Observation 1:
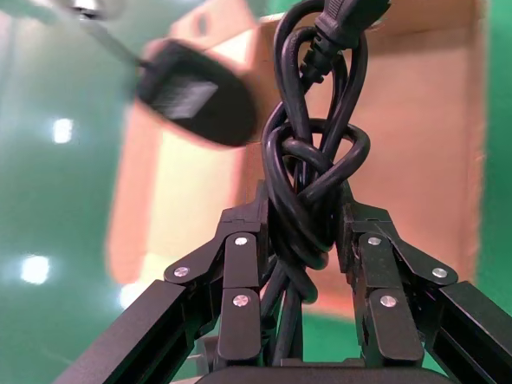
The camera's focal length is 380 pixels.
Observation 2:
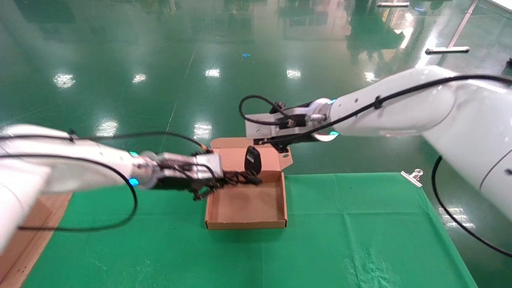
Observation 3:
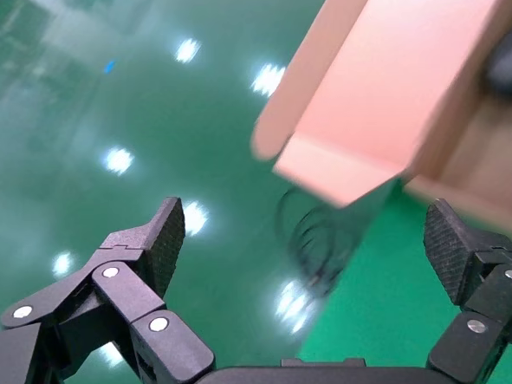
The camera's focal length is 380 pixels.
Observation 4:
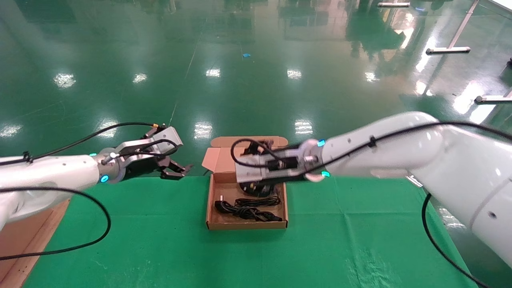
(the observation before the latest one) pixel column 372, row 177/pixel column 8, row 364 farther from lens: pixel column 372, row 177
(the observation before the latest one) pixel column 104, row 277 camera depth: 11cm
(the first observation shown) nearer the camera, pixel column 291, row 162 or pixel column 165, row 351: pixel column 165, row 351
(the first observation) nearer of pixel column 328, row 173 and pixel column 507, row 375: pixel column 507, row 375
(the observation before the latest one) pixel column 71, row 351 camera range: 10cm
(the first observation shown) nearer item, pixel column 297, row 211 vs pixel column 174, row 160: pixel column 297, row 211
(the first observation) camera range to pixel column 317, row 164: 14cm
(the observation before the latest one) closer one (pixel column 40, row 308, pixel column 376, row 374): pixel column 376, row 374
